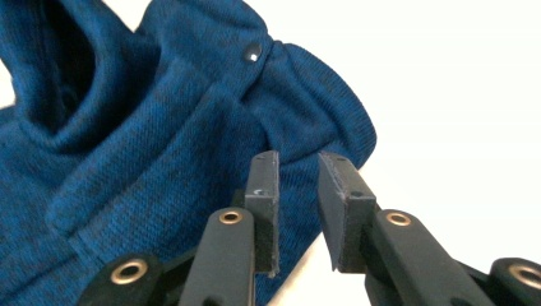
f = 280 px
- the dark button at (x=251, y=52) z-depth: 19 centimetres
- camera-nearest of the garment at (x=128, y=126) and point (x=426, y=14): the garment at (x=128, y=126)
- point (x=183, y=31) depth (from camera): 20 centimetres
- depth gap point (x=444, y=59) vs point (x=180, y=203): 7 centimetres
